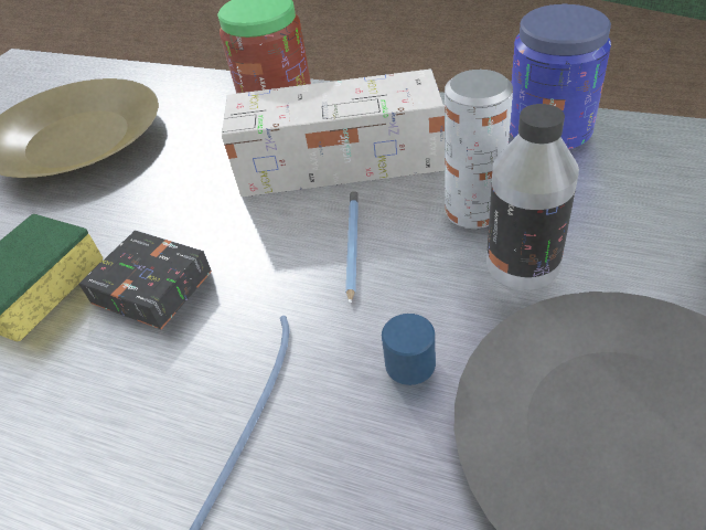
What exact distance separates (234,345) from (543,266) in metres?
0.254

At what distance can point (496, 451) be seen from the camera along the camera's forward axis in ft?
1.241

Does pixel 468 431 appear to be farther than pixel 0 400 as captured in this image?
No

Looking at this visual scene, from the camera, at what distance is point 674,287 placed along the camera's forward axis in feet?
1.532

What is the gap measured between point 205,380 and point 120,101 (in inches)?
18.01

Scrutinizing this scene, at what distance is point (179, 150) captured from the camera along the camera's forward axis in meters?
0.686

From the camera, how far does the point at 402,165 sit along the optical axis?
0.597 metres

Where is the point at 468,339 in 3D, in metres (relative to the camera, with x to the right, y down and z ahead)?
(0.089, 0.058, 0.456)

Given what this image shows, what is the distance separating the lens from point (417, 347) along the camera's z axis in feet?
1.341

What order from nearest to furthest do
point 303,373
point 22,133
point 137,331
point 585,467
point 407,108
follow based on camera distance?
point 585,467
point 303,373
point 137,331
point 407,108
point 22,133

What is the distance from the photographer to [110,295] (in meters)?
0.496

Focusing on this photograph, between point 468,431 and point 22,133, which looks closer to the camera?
point 468,431

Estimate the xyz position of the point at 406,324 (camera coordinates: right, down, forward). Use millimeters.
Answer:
(39, 42, 424)

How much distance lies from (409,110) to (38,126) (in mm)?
479

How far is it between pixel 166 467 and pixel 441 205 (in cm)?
32.9

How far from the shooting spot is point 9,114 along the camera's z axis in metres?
0.742

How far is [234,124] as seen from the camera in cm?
56.9
